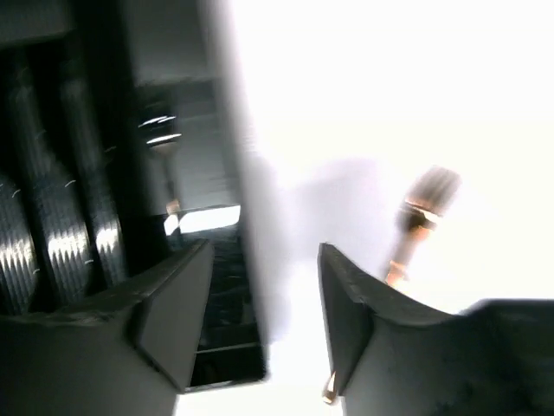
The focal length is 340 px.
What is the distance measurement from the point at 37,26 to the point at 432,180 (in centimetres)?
30.9

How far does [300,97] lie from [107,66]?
0.14 meters

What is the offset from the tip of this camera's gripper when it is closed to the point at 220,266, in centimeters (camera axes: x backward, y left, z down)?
(-11.8, 3.8, 2.7)

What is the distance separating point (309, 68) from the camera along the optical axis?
0.840 feet

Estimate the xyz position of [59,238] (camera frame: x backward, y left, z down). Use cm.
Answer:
(-26.2, 16.9, 2.1)

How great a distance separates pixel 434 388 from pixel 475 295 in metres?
0.27

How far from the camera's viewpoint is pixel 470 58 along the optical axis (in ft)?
0.84

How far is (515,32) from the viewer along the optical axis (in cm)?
25.3

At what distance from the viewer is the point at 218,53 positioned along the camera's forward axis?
0.25 m

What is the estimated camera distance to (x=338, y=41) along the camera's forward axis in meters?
0.25

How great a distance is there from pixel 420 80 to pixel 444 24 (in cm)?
4.4

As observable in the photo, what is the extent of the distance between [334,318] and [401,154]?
0.18 meters

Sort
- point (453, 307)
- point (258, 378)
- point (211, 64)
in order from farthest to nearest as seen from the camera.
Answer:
point (453, 307), point (211, 64), point (258, 378)

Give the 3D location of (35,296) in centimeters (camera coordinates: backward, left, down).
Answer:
(-26.5, 19.1, 6.7)

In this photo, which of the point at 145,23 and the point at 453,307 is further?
the point at 453,307

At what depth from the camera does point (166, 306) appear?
9.7 cm

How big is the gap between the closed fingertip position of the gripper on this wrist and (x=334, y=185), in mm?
132

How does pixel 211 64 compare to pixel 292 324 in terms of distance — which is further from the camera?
pixel 292 324

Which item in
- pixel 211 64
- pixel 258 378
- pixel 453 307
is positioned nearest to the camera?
pixel 258 378

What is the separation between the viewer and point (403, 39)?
254mm

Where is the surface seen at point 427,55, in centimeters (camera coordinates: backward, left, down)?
(-25.5, -11.4, -11.8)

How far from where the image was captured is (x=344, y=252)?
0.27m

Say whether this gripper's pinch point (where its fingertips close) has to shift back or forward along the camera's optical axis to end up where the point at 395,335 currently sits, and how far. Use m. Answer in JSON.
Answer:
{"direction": "back", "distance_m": 0.093}

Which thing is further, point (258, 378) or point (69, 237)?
point (69, 237)

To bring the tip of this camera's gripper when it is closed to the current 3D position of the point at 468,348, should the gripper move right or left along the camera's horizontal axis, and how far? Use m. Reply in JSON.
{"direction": "right", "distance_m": 0.029}

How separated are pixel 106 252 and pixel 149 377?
0.670ft

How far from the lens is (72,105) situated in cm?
25.1
